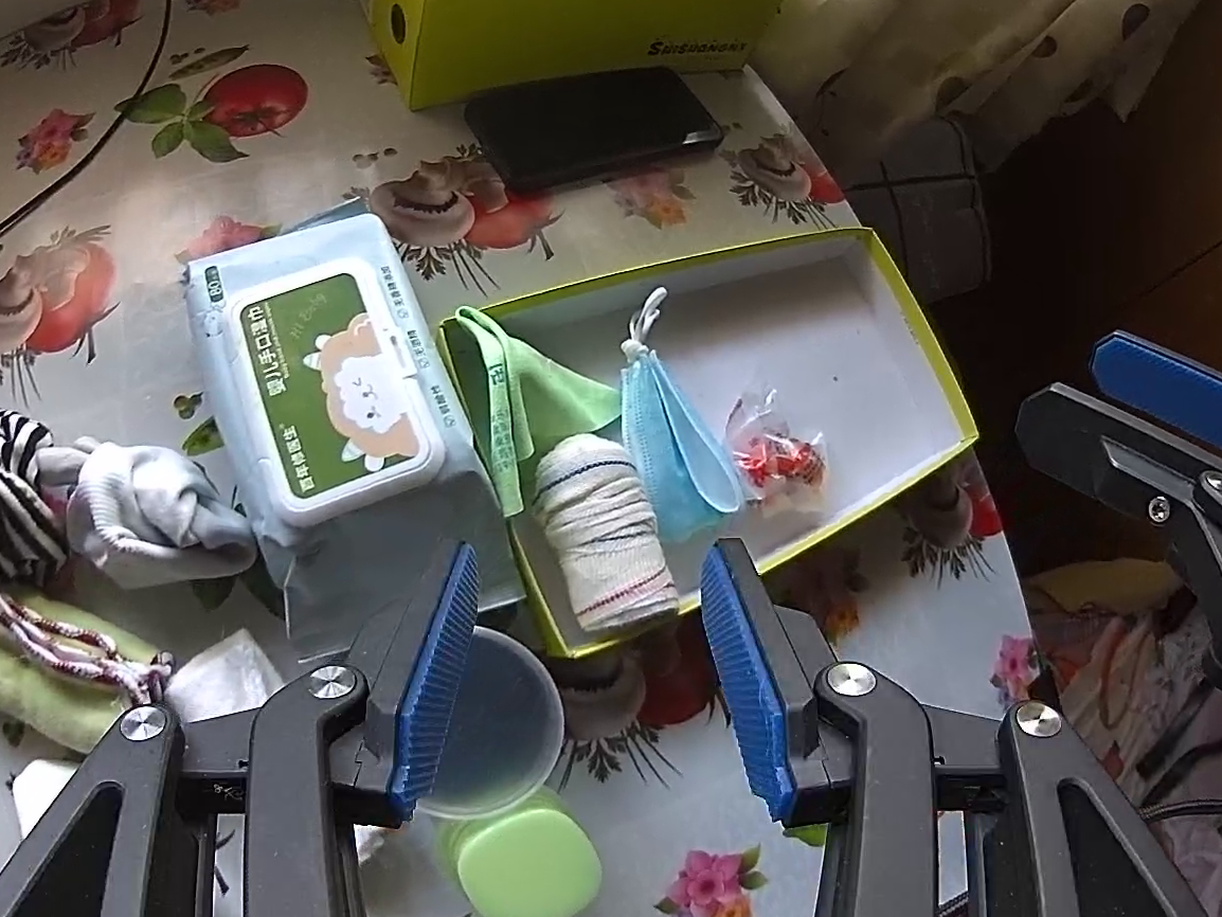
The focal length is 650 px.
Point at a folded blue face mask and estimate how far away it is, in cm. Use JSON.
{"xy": [674, 444], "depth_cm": 29.1}
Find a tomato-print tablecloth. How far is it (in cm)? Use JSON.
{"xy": [132, 189], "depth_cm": 29.3}
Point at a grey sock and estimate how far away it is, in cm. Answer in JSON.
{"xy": [149, 507], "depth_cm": 20.3}
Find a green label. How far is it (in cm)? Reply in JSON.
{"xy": [329, 396], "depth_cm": 21.9}
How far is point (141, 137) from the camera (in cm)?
30.6
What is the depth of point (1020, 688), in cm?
33.0
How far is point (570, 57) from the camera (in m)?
0.381
